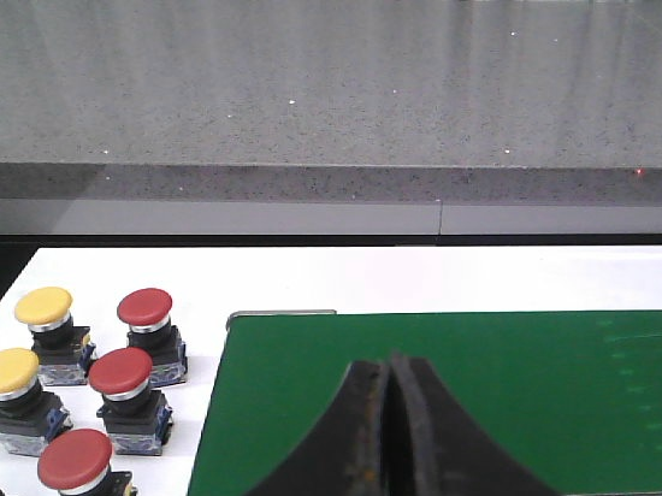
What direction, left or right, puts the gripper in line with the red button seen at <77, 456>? For the red button seen at <77, 456>, it's left.
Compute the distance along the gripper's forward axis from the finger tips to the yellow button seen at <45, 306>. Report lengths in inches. Roughly 11.8 in ahead of the tips.
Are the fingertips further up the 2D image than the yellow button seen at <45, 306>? No.
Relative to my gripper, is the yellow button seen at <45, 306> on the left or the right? Should be left.
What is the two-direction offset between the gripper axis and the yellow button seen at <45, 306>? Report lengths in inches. Shift 9.5 in to the left and 4.2 in down.
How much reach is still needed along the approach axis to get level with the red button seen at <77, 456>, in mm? I'd say 180 mm.
